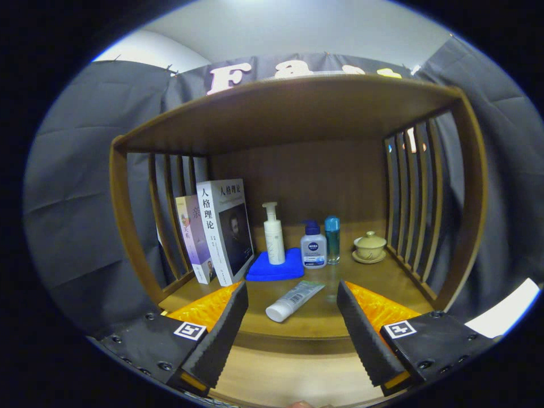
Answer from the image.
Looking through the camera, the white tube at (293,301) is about 26.9 centimeters away.
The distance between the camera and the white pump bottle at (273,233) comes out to 44.2 centimeters.
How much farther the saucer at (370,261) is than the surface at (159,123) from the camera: 15.9 centimeters.
